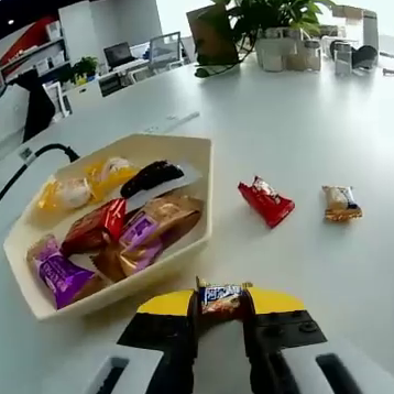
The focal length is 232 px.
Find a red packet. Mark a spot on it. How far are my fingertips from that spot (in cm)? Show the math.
Where the fingertips would meet: pixel (218, 277), depth ≈ 12.4 cm
Red packet: pixel (265, 200), depth ≈ 16.5 cm
Ahead = object depth − fingertip depth = 16.5 − 12.4 = 4.1 cm
Right of the fingertips ≈ 3.4 cm
Down from the fingertips ≈ -4.1 cm
Distance = √(ahead² + right² + down²) = √(4.1² + 3.4² + (-4.1)²) = 6.7 cm
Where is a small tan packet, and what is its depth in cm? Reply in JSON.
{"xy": [340, 203], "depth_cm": 15.0}
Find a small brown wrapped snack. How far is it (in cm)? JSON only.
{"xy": [222, 297], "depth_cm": 11.0}
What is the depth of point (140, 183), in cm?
18.1
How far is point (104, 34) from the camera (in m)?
3.446
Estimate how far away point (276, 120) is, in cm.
30.4
